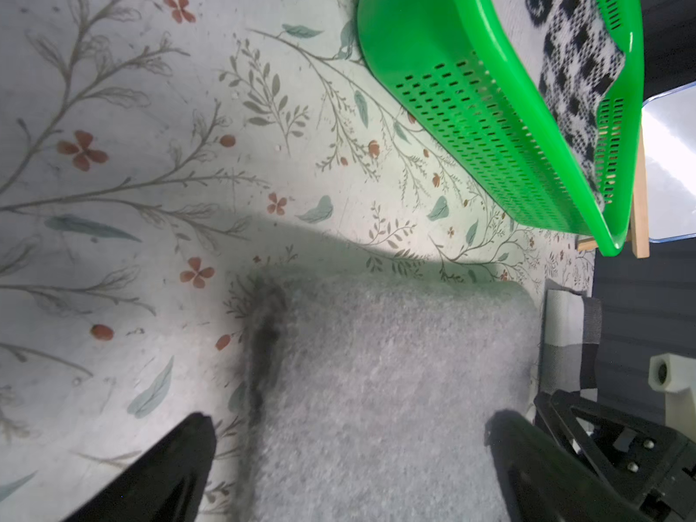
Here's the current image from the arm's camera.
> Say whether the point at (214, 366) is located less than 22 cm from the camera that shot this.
Yes.
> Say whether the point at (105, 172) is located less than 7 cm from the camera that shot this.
No.
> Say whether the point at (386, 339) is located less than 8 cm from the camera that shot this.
No.
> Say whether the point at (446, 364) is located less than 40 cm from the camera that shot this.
Yes.
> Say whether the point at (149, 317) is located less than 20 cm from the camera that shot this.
Yes.
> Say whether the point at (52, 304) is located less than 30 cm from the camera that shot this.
Yes.
